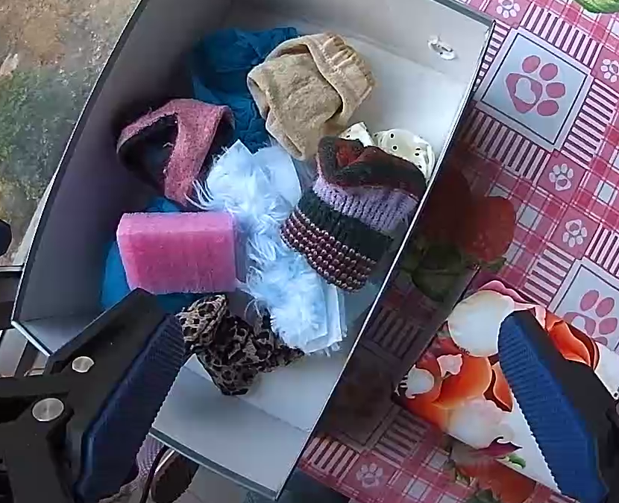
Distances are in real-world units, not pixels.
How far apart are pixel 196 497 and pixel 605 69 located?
3.569ft

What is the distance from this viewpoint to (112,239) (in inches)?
12.67

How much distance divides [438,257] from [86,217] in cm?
23.8

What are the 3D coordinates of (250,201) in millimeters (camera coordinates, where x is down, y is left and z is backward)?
(-29, 34, -266)

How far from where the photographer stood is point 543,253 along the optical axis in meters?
0.281

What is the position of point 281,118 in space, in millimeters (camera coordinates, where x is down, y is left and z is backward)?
(-77, 17, -261)

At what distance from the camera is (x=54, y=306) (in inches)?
11.13

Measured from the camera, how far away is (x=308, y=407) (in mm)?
313

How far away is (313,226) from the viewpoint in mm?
232

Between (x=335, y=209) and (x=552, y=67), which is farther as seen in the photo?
(x=552, y=67)

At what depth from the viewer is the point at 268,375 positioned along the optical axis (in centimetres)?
32.0

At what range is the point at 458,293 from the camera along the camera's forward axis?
0.969 feet

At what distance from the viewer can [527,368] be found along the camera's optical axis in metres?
0.095

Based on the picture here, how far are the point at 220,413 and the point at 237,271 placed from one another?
117 millimetres

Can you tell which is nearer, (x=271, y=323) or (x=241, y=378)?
(x=271, y=323)

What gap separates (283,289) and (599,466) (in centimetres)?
20.4

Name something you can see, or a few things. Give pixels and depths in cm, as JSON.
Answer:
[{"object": "leopard scrunchie", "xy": [235, 349], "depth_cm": 27.4}, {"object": "flowered packet", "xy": [470, 390], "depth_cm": 23.3}, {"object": "pink sponge", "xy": [177, 252], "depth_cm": 25.6}, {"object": "striped knit hat", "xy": [354, 214], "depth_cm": 22.5}, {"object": "beige cloth", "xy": [313, 92], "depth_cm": 25.9}]
